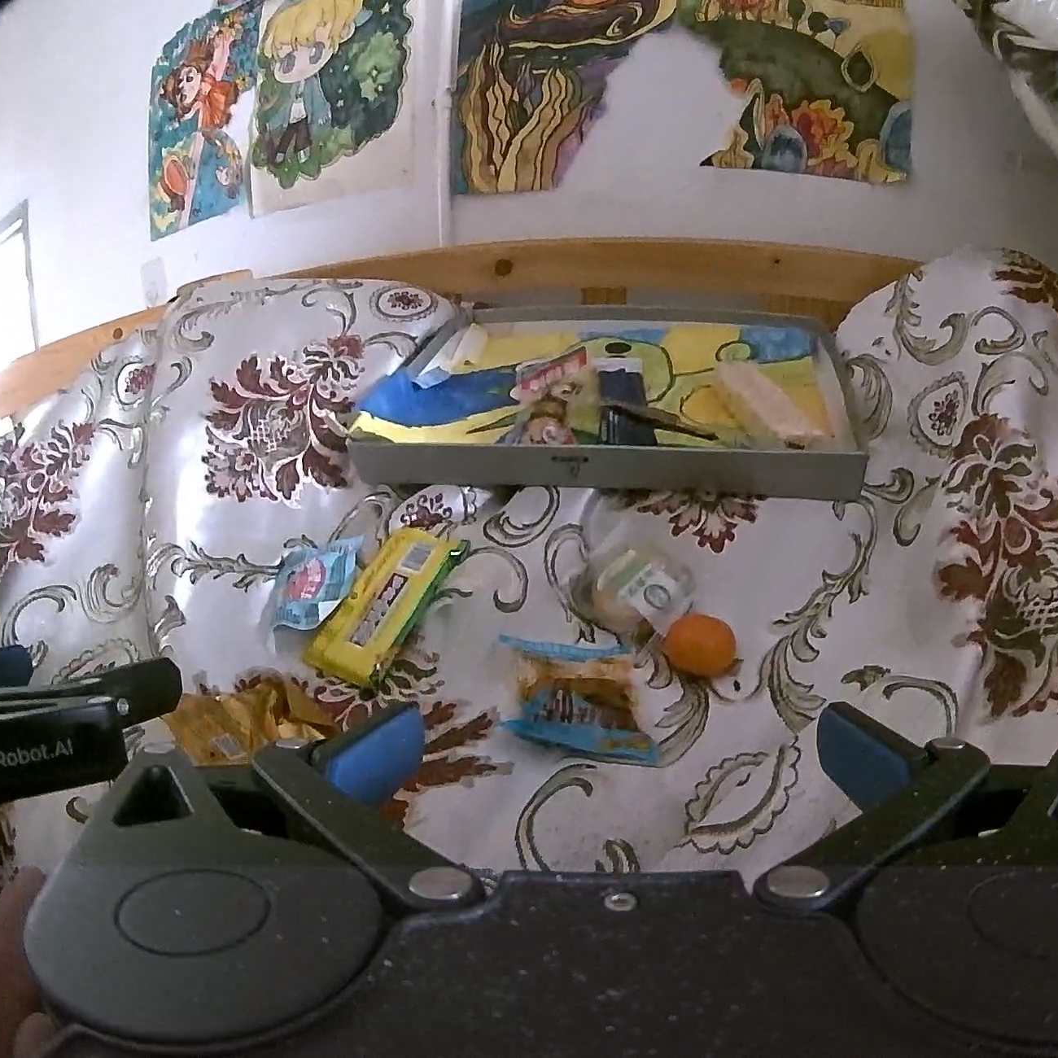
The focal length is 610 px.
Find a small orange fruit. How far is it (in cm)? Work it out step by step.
Position in the image: (697, 644)
Edges: (666, 633), (735, 656)
Span in the image = √((735 − 666)² + (656 − 633)²) = 73 px
True span ≈ 3.7 cm
Distance = focal length × true span ÷ span in the image = 610 × 3.7 ÷ 73 = 30.9 cm
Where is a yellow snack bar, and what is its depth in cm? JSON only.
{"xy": [367, 630], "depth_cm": 31.9}
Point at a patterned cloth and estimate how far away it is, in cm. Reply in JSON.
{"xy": [1041, 570], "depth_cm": 24.7}
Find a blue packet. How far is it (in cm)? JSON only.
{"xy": [312, 582], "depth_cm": 34.3}
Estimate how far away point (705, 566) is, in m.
0.352
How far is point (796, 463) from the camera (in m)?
0.351
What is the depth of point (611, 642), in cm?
33.5
